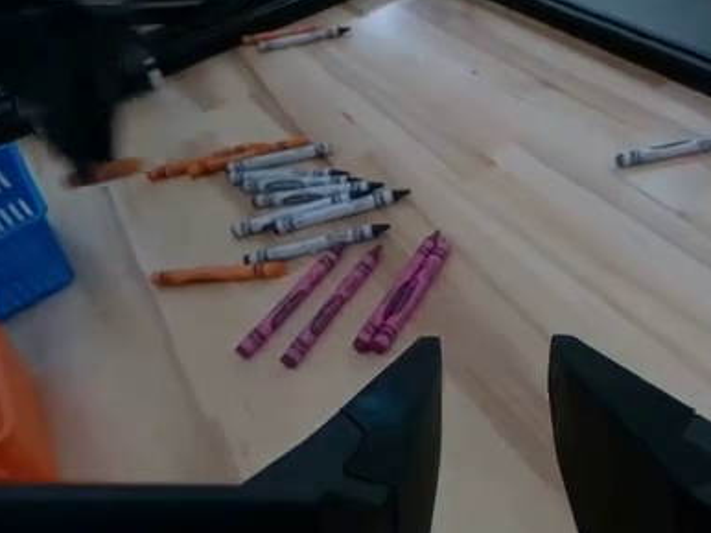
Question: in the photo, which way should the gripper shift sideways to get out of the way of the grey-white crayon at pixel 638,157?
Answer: left

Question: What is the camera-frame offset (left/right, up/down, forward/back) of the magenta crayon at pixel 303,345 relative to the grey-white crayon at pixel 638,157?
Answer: 7.9 in left; 4.3 in down; 2.6 in back

